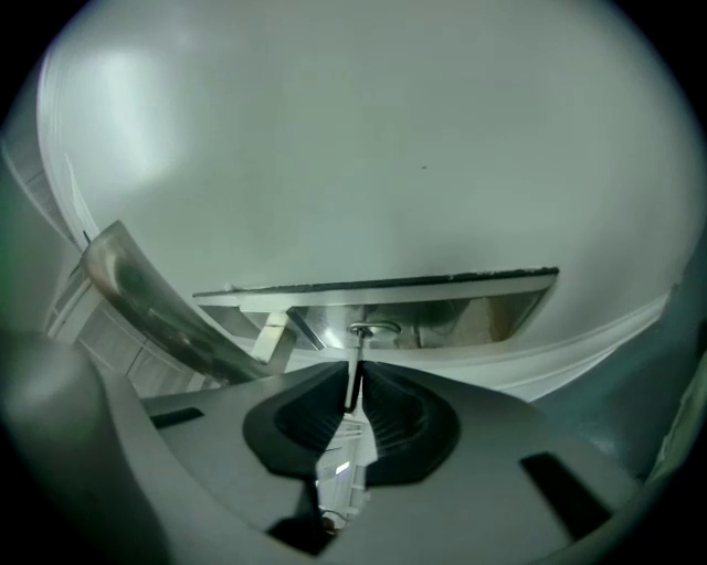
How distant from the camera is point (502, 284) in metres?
0.076

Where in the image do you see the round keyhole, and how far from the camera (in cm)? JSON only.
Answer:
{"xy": [373, 330], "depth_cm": 12.2}

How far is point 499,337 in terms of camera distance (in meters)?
0.106

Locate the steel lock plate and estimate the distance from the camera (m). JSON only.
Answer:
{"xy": [442, 300], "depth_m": 0.086}

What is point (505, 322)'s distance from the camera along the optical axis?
0.093 meters

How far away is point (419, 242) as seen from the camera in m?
0.073

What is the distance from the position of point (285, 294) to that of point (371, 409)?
0.097 meters

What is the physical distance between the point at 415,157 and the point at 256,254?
9.5cm

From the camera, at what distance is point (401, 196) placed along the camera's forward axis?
6.0 centimetres

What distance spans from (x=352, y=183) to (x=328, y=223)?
0.021 meters

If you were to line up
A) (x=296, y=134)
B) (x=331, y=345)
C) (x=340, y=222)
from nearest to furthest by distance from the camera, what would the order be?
(x=296, y=134) → (x=340, y=222) → (x=331, y=345)

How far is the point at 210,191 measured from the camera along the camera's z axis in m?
0.065

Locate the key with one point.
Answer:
(354, 360)

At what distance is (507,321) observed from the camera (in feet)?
0.303

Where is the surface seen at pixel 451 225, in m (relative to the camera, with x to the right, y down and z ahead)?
(0.042, -0.024, 0.065)

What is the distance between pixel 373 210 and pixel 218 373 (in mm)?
138

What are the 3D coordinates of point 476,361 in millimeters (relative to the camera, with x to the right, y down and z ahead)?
(145, 96, 161)

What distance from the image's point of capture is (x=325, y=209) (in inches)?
2.68

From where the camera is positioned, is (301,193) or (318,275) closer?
(301,193)

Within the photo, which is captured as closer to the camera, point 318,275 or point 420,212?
point 420,212
